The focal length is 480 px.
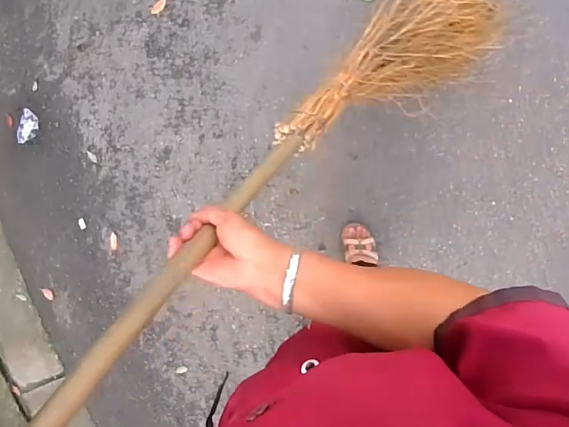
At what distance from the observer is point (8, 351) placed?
55.94 inches

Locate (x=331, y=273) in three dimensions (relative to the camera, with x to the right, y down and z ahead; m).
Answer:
(0.041, 0.053, 0.415)

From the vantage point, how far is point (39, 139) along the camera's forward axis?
1.373 m

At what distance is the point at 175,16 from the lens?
1.339 metres

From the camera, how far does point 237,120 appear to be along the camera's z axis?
1.331 metres

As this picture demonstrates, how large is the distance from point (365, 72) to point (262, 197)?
528 mm

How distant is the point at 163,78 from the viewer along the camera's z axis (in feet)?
4.406

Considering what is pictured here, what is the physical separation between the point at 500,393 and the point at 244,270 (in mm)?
285

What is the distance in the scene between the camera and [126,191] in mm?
1377

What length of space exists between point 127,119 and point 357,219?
0.744 meters

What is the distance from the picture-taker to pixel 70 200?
138.4cm

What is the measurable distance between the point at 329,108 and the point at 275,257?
380 millimetres

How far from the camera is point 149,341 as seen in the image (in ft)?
4.528

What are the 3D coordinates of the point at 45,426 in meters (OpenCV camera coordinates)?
(-0.179, 0.155, 0.293)

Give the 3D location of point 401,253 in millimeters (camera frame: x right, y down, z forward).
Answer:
(326, 112, 1302)

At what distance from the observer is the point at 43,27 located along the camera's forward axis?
134.3 cm
